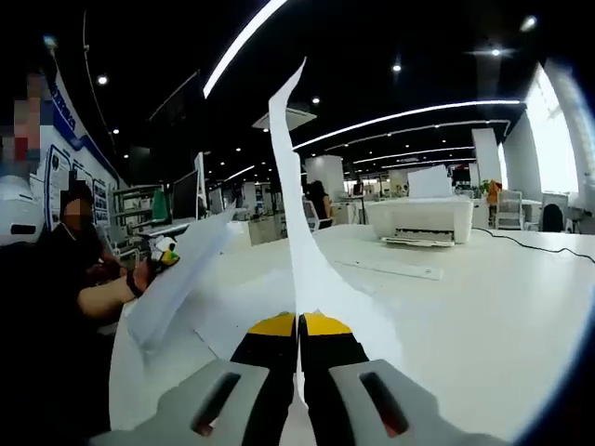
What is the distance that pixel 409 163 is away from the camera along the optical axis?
5007mm

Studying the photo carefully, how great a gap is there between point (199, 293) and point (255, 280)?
0.477ft

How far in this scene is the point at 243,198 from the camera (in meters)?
5.213

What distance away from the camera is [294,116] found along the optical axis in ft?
10.274

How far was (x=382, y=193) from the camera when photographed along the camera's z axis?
204.62 inches

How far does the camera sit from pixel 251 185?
528.9 centimetres

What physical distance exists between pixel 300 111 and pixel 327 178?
3086 mm

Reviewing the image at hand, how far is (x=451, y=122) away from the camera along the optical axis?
10.762 feet

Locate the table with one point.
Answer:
(483, 316)

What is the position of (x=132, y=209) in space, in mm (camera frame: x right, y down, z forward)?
(-3946, -379, 3400)

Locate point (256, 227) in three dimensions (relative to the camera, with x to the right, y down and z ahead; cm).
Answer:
(-113.7, 4.7, 519.5)

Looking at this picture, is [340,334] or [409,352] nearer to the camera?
[340,334]

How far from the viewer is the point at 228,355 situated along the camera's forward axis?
20.2 cm

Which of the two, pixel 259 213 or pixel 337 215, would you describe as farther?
pixel 259 213

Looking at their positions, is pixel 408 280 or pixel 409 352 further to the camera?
pixel 408 280

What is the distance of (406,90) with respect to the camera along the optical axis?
8.030 ft

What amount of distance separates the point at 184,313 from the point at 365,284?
0.369 meters

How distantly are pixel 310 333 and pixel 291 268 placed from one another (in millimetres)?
445
